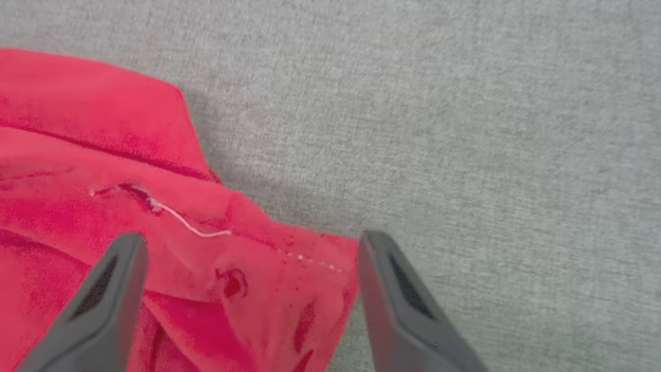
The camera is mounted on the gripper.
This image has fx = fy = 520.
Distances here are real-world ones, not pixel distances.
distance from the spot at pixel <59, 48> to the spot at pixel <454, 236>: 0.18 metres
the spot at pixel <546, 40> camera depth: 0.21 metres
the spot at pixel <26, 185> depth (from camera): 0.15 metres
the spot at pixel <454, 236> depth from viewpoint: 0.18 metres
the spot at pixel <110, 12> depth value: 0.21 metres
